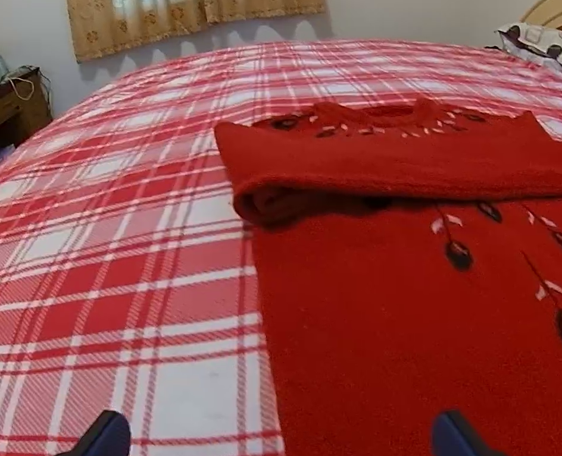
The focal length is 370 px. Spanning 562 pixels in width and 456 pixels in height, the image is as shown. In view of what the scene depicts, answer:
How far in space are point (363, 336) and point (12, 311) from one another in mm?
245

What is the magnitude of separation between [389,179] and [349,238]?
6.0 centimetres

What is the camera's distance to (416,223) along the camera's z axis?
0.23 meters

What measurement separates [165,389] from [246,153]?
194 millimetres

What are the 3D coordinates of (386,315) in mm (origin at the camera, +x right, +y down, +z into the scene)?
(53, 42, 172)

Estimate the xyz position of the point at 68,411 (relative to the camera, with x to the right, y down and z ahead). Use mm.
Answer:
(-113, 90, 149)

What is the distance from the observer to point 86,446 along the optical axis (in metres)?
0.07

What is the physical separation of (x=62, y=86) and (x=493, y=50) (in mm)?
2395

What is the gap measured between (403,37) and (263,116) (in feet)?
6.59

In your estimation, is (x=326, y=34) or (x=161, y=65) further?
(x=326, y=34)

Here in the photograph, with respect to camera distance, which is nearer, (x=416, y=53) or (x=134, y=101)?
(x=134, y=101)

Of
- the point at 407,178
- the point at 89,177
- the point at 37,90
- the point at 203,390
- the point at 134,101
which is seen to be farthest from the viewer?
the point at 37,90

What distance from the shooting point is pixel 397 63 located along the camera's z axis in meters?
0.75

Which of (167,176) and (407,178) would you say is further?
(167,176)

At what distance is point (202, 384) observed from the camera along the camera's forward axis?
0.16 meters

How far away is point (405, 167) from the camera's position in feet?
0.88

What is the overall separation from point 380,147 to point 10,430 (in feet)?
1.11

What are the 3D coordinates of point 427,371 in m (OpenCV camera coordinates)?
(0.067, 0.062, 0.144)

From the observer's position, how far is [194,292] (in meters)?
0.21

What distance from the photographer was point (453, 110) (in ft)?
1.40

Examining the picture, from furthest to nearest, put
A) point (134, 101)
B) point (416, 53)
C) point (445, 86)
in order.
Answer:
point (416, 53), point (134, 101), point (445, 86)

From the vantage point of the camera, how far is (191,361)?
170mm

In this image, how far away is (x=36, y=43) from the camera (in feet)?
5.79
